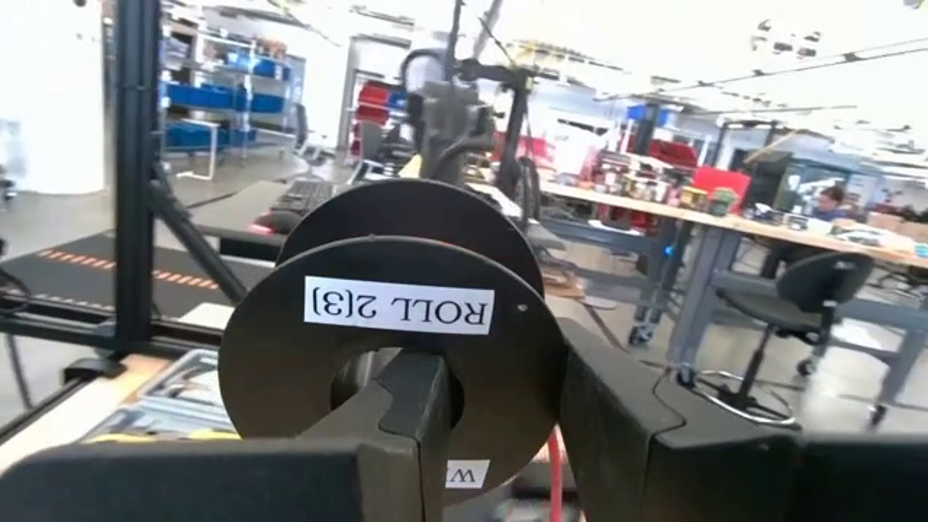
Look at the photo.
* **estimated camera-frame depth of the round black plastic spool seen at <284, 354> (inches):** 4
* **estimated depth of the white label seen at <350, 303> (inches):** 4
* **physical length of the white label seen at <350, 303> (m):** 0.04
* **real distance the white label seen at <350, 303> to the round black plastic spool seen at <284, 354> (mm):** 18
